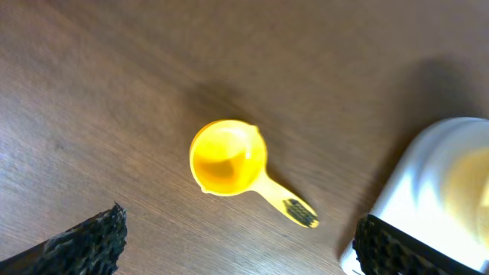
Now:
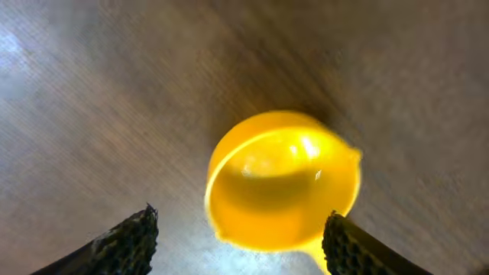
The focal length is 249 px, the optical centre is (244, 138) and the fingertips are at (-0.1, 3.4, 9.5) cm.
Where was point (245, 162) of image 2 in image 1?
[209, 155]
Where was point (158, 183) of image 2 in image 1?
[165, 182]
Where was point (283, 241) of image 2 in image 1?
[240, 187]
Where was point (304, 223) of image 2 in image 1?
[248, 175]
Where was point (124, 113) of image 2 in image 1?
[138, 147]
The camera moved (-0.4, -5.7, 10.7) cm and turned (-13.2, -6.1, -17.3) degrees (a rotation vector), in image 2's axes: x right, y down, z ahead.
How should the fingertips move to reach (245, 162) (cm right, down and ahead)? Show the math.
In image 1: (209, 155)
Lens distortion: small
With the camera's turn undone = (209, 155) rotated by (13.2, 6.1, 17.3) degrees = (240, 91)
Disparity in y = 91 − 162 = -71 px
Pixels from centre = 91 − 138 = -47 px
Depth = (focal length × move down − pixels from centre × move ahead) ÷ disparity = (249 × (-5.7) − (-47) × 10.7) ÷ (-71) = (-1419.3 − (-502.9)) ÷ (-71) = -916.4 ÷ (-71) = 12.9 cm
Right of the camera = (x − centre x) × depth ÷ focal length = (245 − 244) × 12.9 ÷ 249 = 0.1 cm
Down from the camera = (y − centre y) × depth ÷ focal length = (162 − 138) × 12.9 ÷ 249 = 1.2 cm
From the fingertips = (right, down, depth) − fingertips = (0.1, 1.2, 12.9) − (-0.1, 3.4, 9.5) = (0.2, -2.2, 3.4) cm
Between the fingers? no
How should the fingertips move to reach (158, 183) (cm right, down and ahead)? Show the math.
In image 1: (165, 182)
Lens distortion: small
With the camera's turn undone = (165, 182) rotated by (13.2, 6.1, 17.3) degrees = (193, 104)
Disparity in y = 104 − 183 = -79 px
Pixels from centre = 104 − 138 = -34 px
Depth = (focal length × move down − pixels from centre × move ahead) ÷ disparity = (249 × (-5.7) − (-34) × 10.7) ÷ (-79) = (-1419.3 − (-363.8)) ÷ (-79) = -1055.5 ÷ (-79) = 13.4 cm
Right of the camera = (x − centre x) × depth ÷ focal length = (158 − 244) × 13.4 ÷ 249 = -4.6 cm
Down from the camera = (y − centre y) × depth ÷ focal length = (183 − 138) × 13.4 ÷ 249 = 2.4 cm
From the fingertips = (right, down, depth) − fingertips = (-4.6, 2.4, 13.4) − (-0.1, 3.4, 9.5) = (-4.5, -1.0, 3.9) cm
Between the fingers? no
